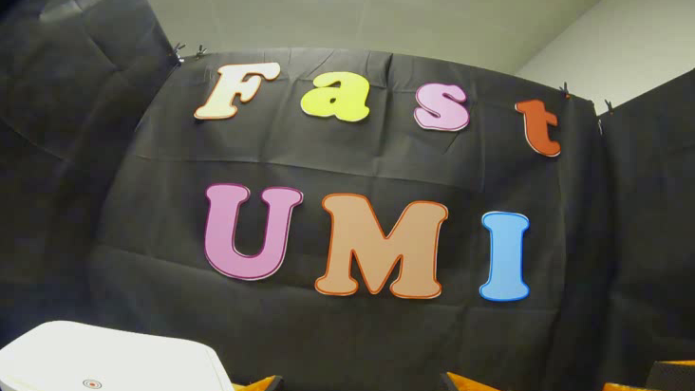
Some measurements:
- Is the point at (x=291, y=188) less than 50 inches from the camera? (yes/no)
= Yes
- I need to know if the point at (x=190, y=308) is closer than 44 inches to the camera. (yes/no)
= Yes
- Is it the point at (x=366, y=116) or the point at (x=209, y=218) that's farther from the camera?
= point at (x=366, y=116)
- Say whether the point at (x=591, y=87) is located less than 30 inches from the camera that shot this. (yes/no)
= No
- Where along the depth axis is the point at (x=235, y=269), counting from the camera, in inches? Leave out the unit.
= 28.4
